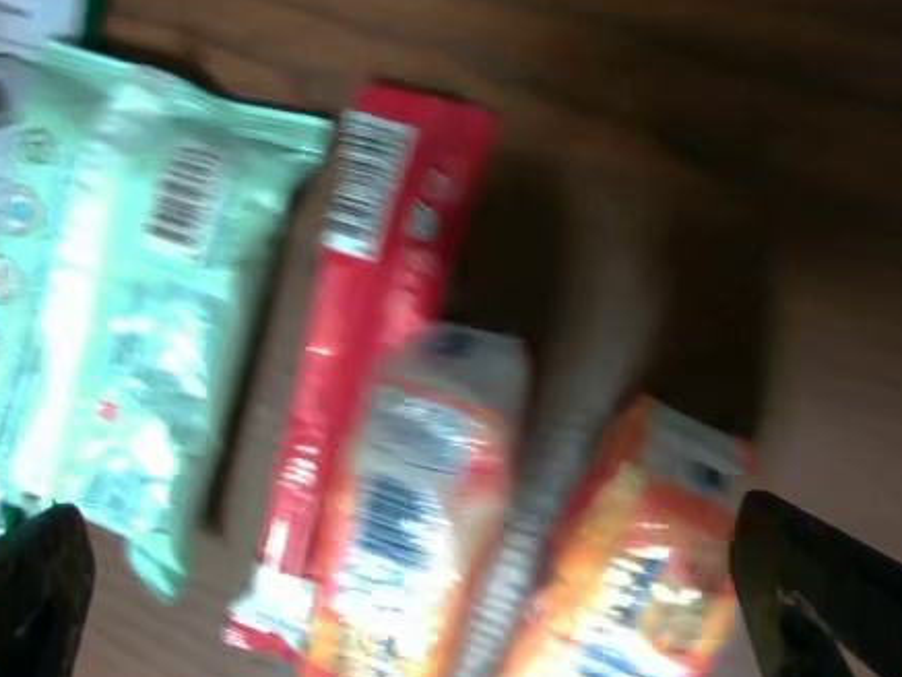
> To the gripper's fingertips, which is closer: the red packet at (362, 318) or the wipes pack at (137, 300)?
The red packet.
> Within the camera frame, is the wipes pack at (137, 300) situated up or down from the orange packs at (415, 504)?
Up.
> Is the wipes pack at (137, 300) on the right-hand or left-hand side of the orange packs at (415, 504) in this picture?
Left.
